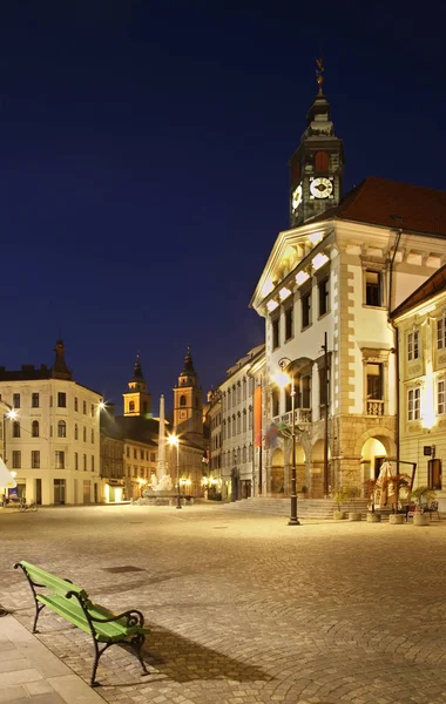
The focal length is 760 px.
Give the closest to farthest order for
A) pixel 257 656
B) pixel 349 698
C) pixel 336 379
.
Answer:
1. pixel 349 698
2. pixel 257 656
3. pixel 336 379

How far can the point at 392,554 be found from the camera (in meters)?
17.4

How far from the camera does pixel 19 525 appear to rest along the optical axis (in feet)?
108

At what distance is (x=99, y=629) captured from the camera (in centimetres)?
712

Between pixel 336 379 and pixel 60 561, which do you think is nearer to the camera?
pixel 60 561

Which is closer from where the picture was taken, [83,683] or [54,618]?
[83,683]

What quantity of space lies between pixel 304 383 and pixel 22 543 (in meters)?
27.5

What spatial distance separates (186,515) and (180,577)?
26511mm

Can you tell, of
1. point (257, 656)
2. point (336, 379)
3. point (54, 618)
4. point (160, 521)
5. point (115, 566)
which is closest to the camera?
point (257, 656)

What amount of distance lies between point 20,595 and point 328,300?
33500 millimetres

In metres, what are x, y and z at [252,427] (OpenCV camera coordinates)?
(2.65, 6.70, 67.38)

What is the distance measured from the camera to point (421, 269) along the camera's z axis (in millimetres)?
42906

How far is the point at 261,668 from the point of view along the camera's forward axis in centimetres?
729

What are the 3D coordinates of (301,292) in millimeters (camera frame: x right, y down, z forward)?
(4910, -3729, 47875)

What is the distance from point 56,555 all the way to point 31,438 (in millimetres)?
60849

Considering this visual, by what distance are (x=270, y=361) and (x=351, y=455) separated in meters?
14.7

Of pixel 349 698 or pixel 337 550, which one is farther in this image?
pixel 337 550

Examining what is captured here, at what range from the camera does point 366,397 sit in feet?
134

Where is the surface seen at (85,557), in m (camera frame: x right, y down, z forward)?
(-3.17, 4.74, 17.50)

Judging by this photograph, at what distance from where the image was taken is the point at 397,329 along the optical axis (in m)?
41.0

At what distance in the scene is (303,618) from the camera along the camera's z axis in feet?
31.6

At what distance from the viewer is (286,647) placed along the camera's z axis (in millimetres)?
8094

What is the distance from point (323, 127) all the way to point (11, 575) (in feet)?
153
